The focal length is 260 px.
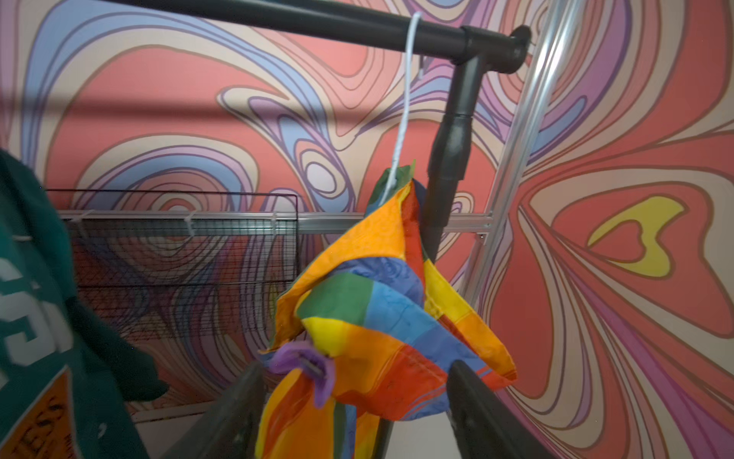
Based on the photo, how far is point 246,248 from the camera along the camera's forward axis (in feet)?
1.653

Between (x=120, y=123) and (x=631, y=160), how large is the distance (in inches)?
28.25

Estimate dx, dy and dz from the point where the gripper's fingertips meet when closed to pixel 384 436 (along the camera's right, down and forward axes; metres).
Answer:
(0.046, 0.246, 0.298)

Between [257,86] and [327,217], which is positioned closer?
[257,86]

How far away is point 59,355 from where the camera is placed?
0.199 meters

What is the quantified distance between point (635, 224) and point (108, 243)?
79.6 centimetres

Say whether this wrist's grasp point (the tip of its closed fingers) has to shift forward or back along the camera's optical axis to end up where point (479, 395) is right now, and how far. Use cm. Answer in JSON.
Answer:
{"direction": "back", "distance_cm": 2.1}

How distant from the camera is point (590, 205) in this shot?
1.266 ft

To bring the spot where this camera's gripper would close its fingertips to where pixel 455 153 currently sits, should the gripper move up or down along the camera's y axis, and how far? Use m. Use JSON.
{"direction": "up", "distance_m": 0.110}

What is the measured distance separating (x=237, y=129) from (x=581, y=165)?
1.799 ft

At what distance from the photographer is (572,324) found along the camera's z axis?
1.341ft

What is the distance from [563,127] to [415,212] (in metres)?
0.372

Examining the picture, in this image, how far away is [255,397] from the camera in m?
0.086

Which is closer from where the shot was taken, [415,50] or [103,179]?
[415,50]

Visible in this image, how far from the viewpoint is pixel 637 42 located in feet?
1.090

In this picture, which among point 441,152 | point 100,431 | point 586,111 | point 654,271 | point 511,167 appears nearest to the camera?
point 441,152

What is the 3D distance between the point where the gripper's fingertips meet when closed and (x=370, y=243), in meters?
0.082

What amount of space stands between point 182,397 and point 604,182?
3.023 feet

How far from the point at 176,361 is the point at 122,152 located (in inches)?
16.80

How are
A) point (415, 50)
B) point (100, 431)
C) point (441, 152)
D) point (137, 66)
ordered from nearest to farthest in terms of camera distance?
point (415, 50), point (441, 152), point (100, 431), point (137, 66)

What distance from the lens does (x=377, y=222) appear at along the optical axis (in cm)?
17.2

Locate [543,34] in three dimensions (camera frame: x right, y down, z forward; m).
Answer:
(0.320, -0.307, 0.434)

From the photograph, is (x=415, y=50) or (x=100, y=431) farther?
(x=100, y=431)

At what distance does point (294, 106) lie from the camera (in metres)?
0.419

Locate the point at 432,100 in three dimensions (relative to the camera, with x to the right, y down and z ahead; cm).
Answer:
(13.8, -21.4, 45.6)

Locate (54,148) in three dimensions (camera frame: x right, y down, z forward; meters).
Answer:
(-0.443, -0.112, 0.378)

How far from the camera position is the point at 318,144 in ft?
1.473
